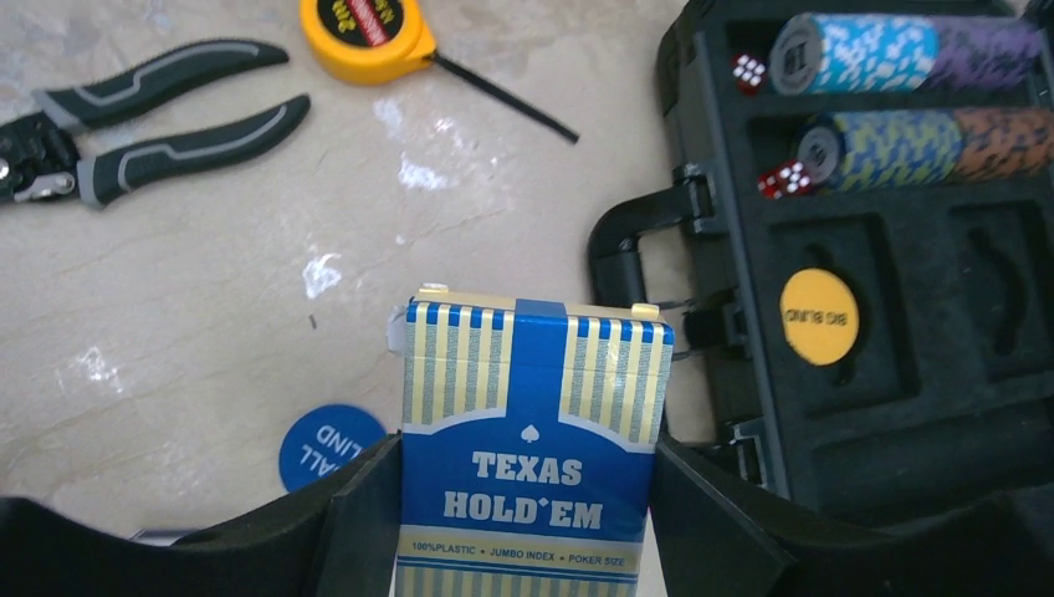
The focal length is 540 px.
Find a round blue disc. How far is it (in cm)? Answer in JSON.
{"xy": [338, 429], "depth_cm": 24.6}
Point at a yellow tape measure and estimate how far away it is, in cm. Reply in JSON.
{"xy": [371, 40], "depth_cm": 25.5}
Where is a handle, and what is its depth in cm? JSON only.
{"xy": [100, 105], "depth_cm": 23.5}
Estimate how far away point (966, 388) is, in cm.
26.1
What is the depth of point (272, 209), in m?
0.256
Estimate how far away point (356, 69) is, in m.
0.257
